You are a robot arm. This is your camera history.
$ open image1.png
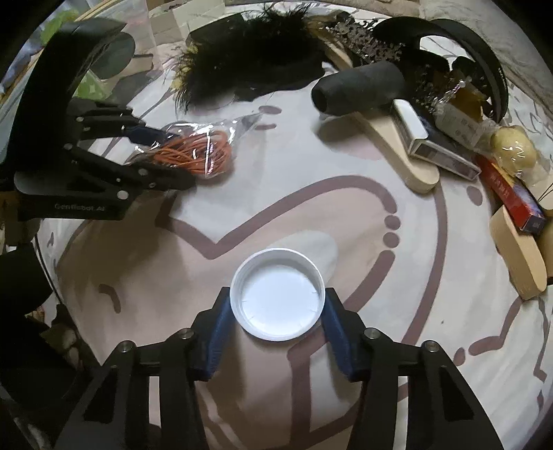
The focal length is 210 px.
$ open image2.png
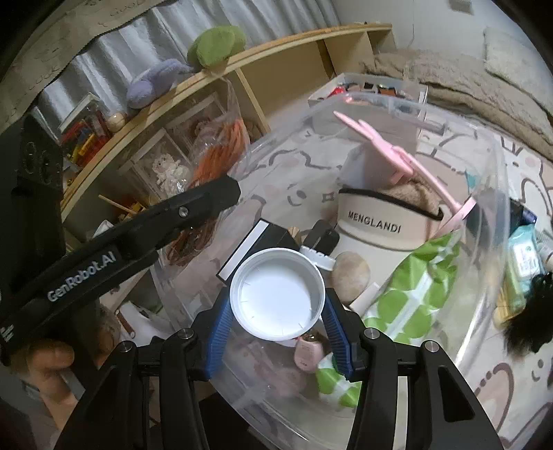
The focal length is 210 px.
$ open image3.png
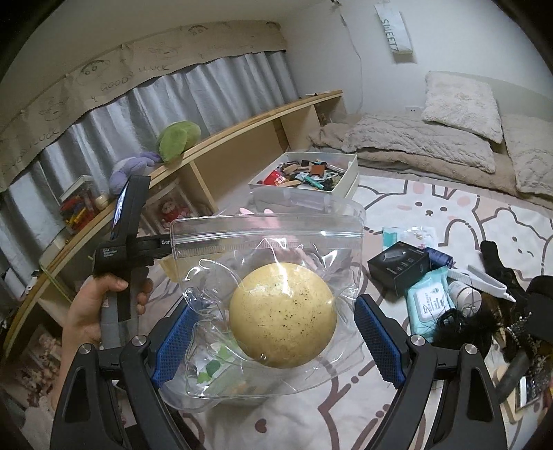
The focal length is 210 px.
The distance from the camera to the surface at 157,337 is 2.8 inches.
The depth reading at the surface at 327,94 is 38.4 inches.
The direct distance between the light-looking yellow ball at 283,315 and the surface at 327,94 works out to 49.0 inches.
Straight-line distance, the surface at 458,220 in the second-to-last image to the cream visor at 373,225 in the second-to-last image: 4.4 inches.
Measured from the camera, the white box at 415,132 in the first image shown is 4.7 inches away.
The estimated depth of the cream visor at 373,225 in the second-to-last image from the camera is 10.1 inches.
